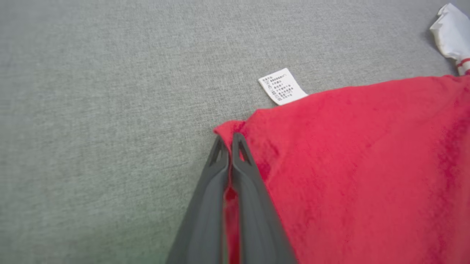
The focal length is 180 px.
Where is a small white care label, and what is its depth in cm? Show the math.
Location: (281, 86)
Endpoints: (272, 73), (292, 101)
Size in pixels = sqrt((292 - 272)^2 + (101 - 73)^2) = 34 px
Physical size ≈ 2.6 cm
Depth = focal length * physical size / size in pixels = 180 * 2.6 / 34 = 13.8 cm
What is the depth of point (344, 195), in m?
0.109
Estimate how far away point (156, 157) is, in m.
0.105
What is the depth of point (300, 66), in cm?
14.0
